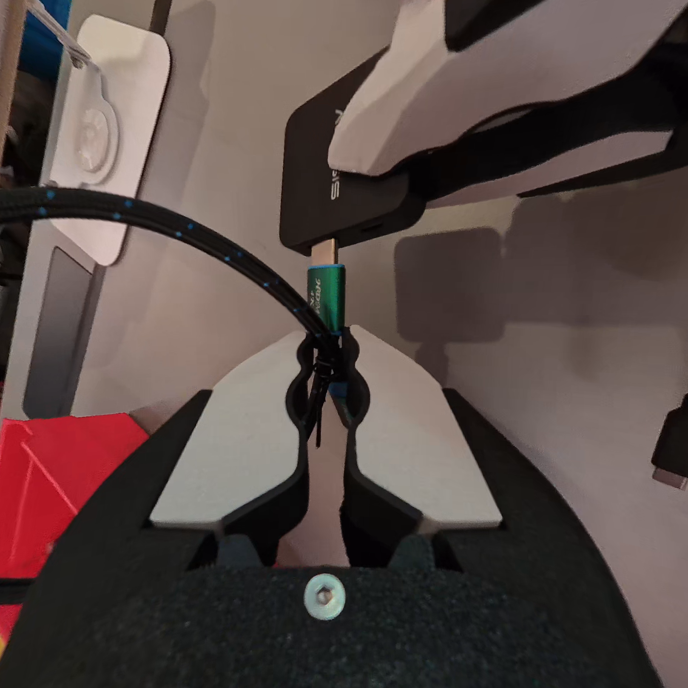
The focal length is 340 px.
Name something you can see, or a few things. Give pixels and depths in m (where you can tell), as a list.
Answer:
- white mat (116, 127): 0.347 m
- black braided cable (107, 211)
- pale desk (654, 563): 0.175 m
- black switch (311, 172): 0.135 m
- bin (50, 472): 0.248 m
- free connector (682, 450): 0.111 m

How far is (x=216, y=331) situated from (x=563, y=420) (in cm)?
26.7

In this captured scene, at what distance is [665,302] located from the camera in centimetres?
17.3

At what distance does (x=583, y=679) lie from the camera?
0.135 ft

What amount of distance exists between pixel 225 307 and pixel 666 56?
0.921 feet

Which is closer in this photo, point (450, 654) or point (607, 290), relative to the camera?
point (450, 654)

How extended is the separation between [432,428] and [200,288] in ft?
0.939

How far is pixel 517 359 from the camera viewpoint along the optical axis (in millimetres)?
201

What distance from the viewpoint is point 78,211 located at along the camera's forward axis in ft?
0.243

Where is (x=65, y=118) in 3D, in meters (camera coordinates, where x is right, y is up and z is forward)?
(-0.319, 0.255, 0.390)

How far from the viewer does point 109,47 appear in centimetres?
35.2

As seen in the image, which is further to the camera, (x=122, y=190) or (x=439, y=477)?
(x=122, y=190)

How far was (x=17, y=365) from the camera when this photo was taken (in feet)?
1.585

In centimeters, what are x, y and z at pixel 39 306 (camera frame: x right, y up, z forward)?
(-41.1, 4.9, 44.7)

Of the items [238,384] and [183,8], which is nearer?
[238,384]

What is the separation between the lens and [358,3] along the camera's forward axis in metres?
0.239

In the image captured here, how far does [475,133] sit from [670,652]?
0.856 ft

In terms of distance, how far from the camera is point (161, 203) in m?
0.332
